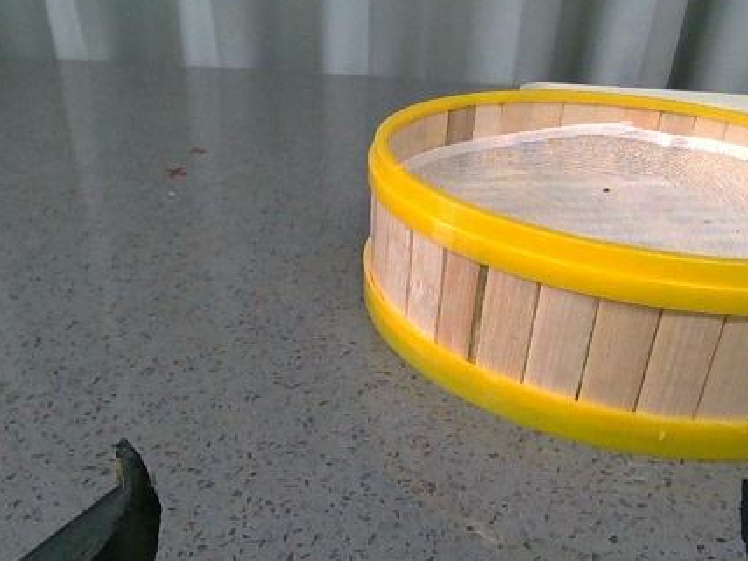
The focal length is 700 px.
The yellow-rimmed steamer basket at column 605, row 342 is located 12.4 cm from the end effector's fingertips.
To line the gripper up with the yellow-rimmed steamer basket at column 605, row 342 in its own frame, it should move 5.8 cm to the right and 3.2 cm down.
